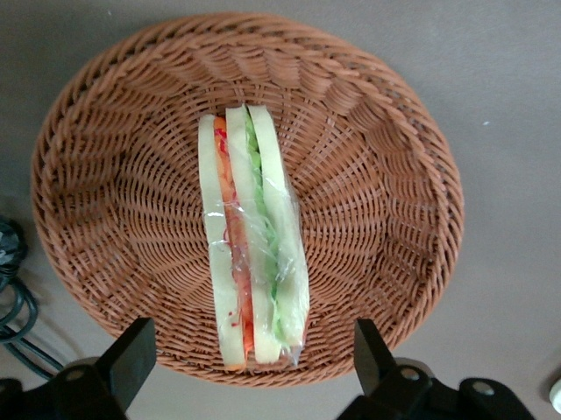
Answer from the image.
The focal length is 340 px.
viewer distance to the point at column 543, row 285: 308 millimetres
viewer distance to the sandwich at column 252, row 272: 183 millimetres
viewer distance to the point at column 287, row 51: 175 millimetres
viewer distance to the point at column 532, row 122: 240 millimetres
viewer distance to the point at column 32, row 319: 340 millimetres
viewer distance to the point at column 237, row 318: 179 millimetres
